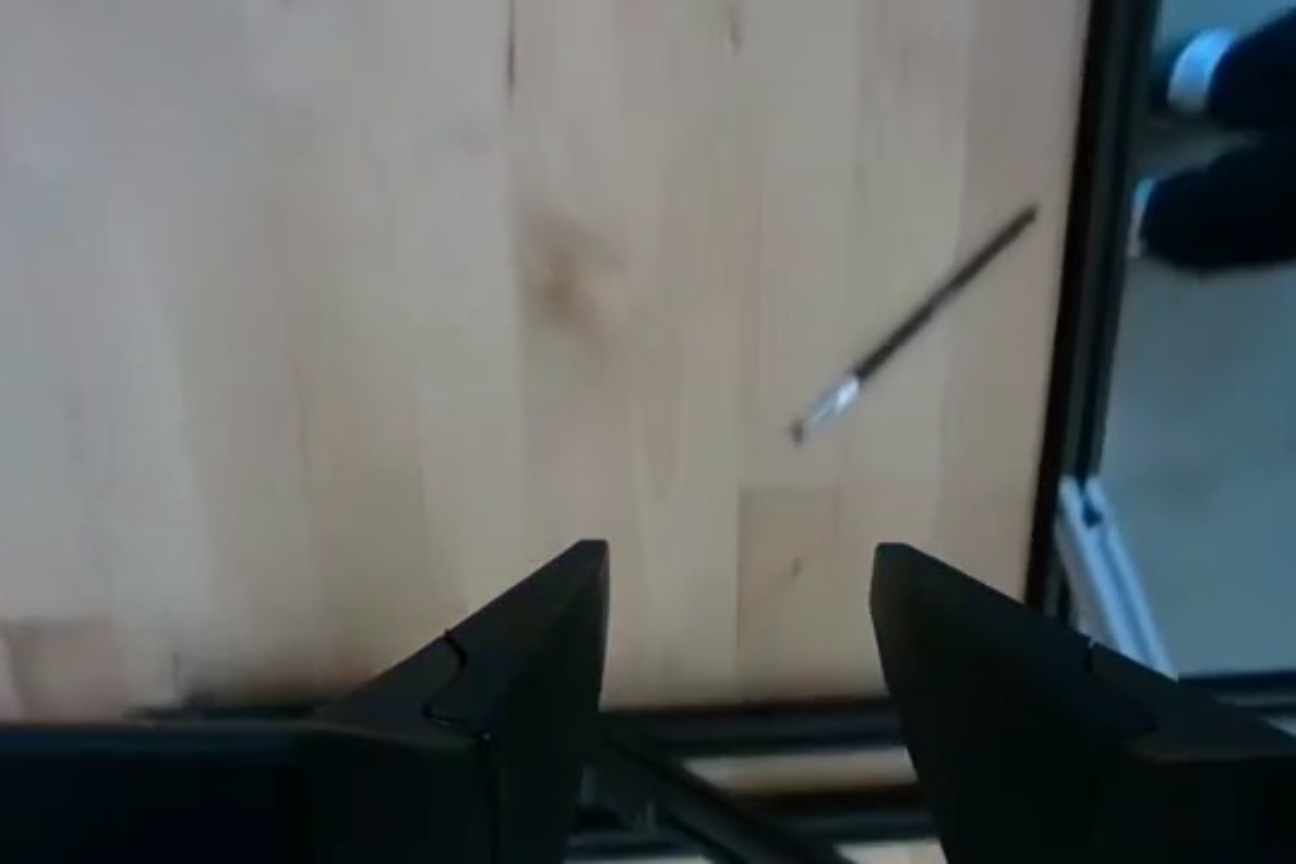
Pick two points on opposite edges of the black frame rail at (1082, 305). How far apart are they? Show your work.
Real size: about 2.6 cm
Opposite edges: (1060, 303), (1119, 310)
Size in pixels = sqrt((1119 - 1060)^2 + (310 - 303)^2) = 59 px
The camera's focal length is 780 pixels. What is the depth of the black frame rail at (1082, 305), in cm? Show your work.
Distance = focal length * real size / size in pixels = 780 * 2.6 / 59 = 34.4 cm
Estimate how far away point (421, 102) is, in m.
0.301
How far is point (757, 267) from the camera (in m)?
0.327
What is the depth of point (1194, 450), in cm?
126.7
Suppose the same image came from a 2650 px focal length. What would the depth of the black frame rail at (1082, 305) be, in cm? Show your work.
Distance = focal length * real size / size in pixels = 2650 * 2.6 / 59 = 116.8 cm
